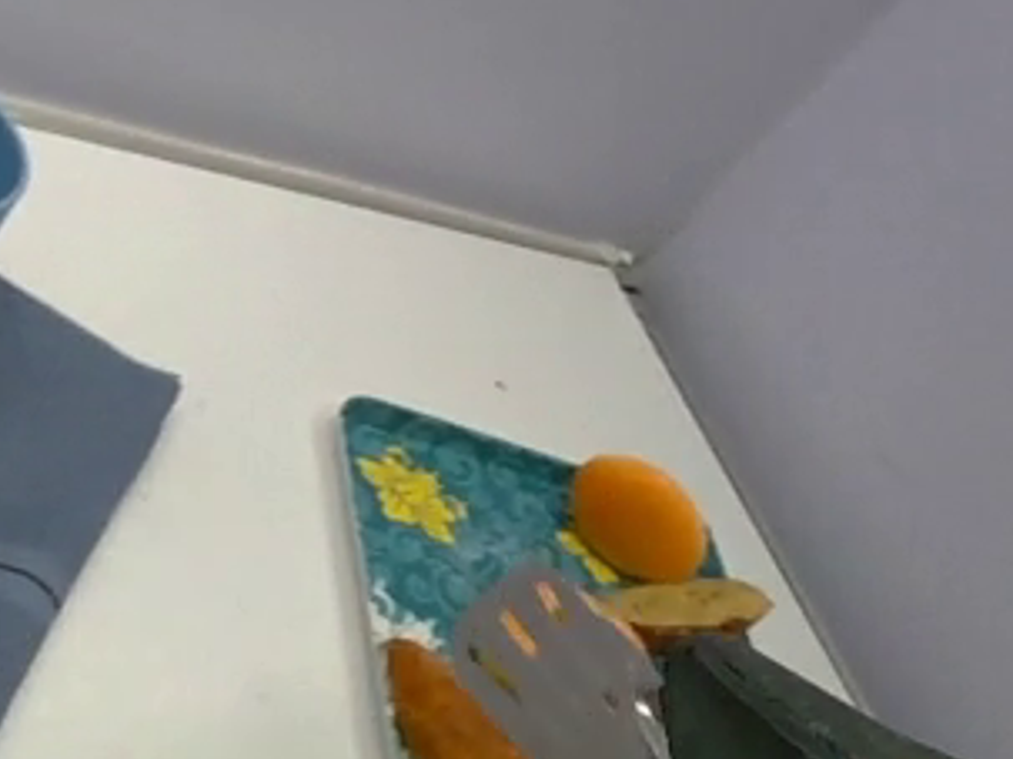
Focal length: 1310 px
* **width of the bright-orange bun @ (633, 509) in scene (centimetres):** 6.8
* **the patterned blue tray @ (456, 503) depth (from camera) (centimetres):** 69.2
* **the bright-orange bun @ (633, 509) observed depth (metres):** 0.711
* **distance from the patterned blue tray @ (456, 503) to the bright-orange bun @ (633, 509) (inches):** 3.9
